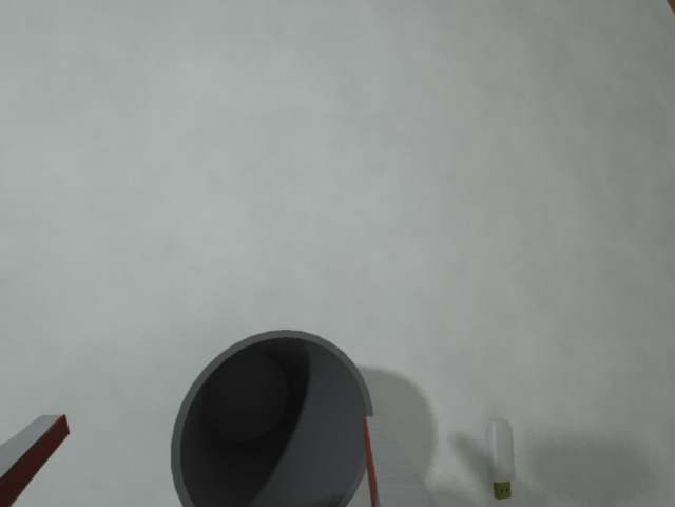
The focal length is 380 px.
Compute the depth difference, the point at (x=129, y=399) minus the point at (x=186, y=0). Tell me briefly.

Estimated -5.2 cm.

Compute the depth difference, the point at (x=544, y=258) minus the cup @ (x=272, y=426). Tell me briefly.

Estimated 11.6 cm.

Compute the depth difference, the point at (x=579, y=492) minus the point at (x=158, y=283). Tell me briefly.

Estimated 9.0 cm.

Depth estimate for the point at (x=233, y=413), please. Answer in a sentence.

It's roughly 21.7 cm from the lens.

